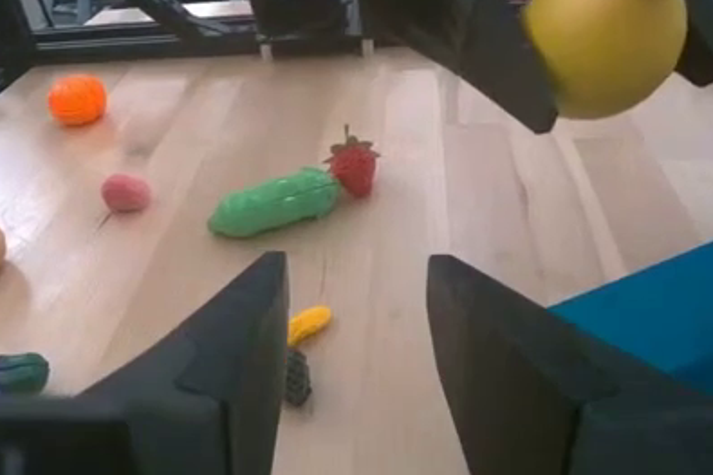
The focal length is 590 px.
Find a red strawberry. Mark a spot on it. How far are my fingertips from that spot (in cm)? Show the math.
Where the fingertips would meet: pixel (355, 300), depth ≈ 10.9 cm
Red strawberry: pixel (351, 163), depth ≈ 40.7 cm
Forward = object depth - fingertip depth = 40.7 - 10.9 = 29.8 cm
Right of the fingertips ≈ 2.6 cm
Down from the fingertips ≈ -4.4 cm
Straight-line distance = √(forward² + right² + down²) = √(29.8² + 2.6² + (-4.4)²) = 30.2 cm
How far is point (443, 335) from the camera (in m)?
0.096
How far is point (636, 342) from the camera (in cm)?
25.9
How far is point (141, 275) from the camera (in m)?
0.377
